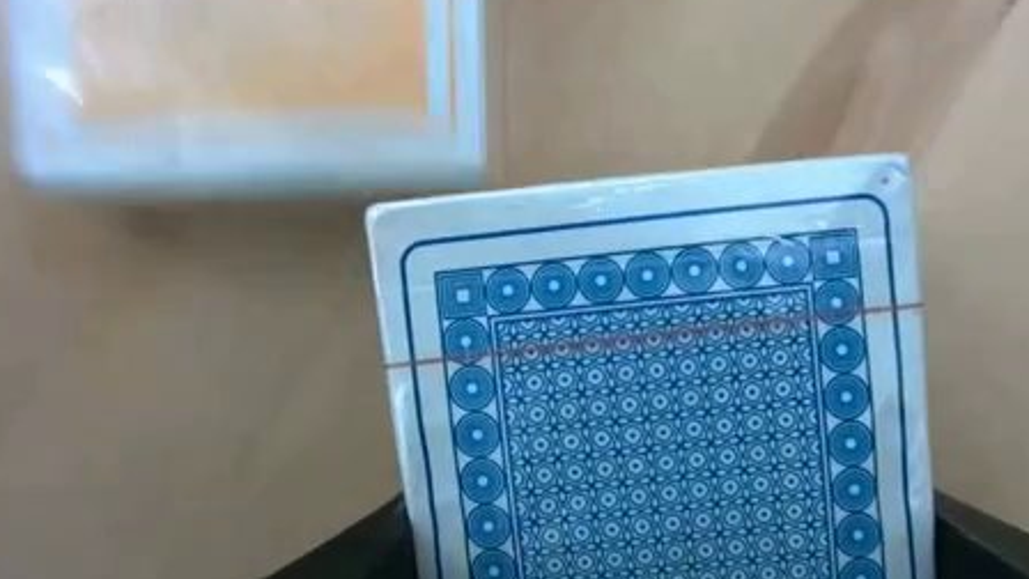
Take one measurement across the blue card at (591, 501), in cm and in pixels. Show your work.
Real size: about 6.1 cm
Endpoints: (409, 517), (929, 472)
Size in pixels = sqrt((929 - 409)^2 + (517 - 472)^2) = 522 px
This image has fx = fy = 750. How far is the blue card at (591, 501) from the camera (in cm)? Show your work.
Distance = focal length * real size / size in pixels = 750 * 6.1 / 522 = 8.8 cm
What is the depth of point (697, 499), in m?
0.09
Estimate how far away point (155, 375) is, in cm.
12.0
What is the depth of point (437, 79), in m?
0.10
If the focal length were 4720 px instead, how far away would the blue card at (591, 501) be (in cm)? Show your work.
Distance = focal length * real size / size in pixels = 4720 * 6.1 / 522 = 55.2 cm
